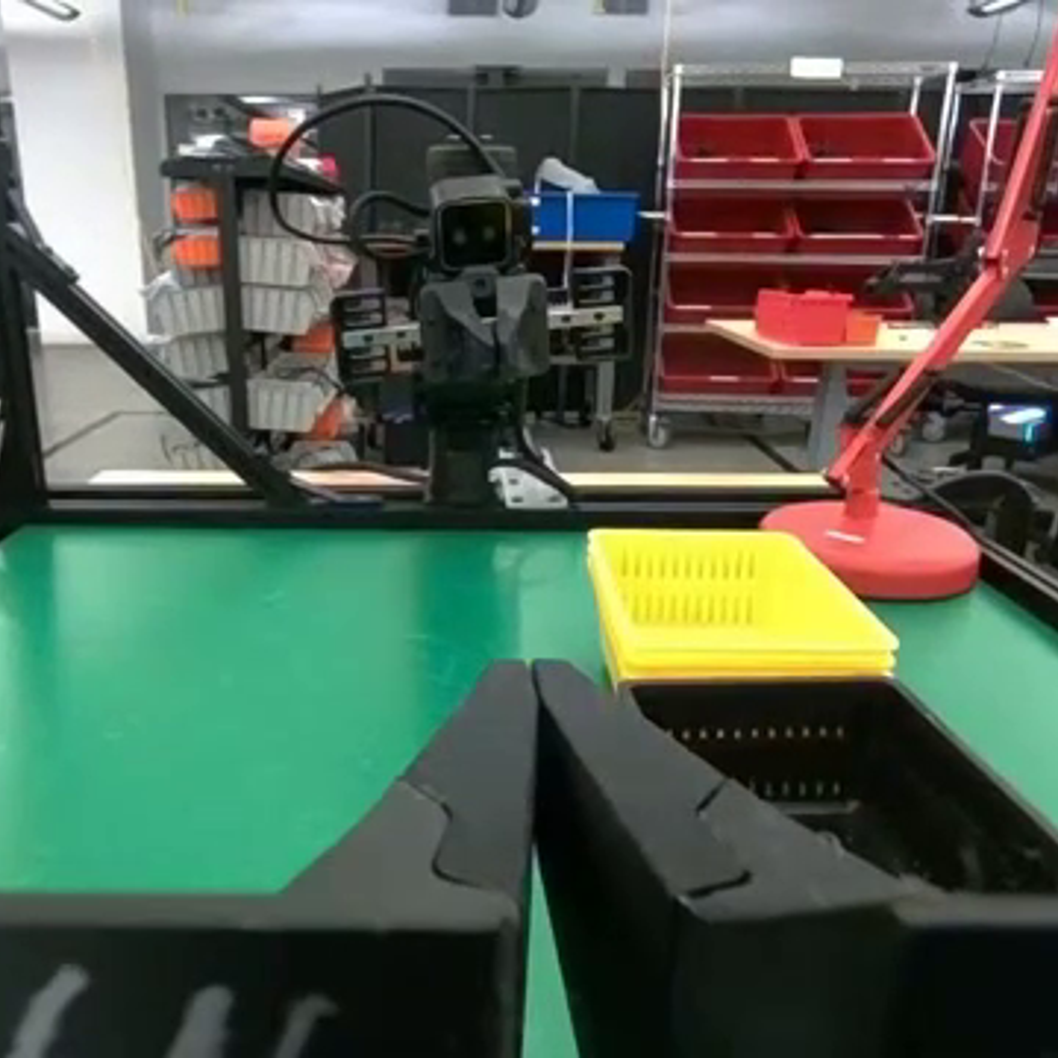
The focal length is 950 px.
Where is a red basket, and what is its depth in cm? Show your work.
Location: (862, 145)
Opposite edges: (809, 146), (933, 146)
Size in pixels = 933 - 809 = 124 px
Physical size: about 43.5 cm
Distance from the camera = focal length * physical size / size in pixels = 950 * 43.5 / 124 = 333.3 cm
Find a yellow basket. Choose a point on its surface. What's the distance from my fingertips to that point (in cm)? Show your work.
Where the fingertips would meet: pixel (529, 693), depth: about 10.9 cm
Yellow basket: pixel (727, 606), depth: about 50.7 cm
Forward = object depth - fingertip depth = 50.7 - 10.9 = 39.8 cm
Right of the fingertips: about 14.4 cm
Down from the fingertips: about 2.2 cm
Distance = sqrt(forward^2 + right^2 + down^2) = sqrt(39.8^2 + 14.4^2 + 2.2^2) = 42.4 cm
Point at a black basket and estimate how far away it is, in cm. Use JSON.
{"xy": [836, 747], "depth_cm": 36.7}
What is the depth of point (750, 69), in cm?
365.0
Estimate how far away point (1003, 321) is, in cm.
264.3
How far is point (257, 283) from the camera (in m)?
2.61
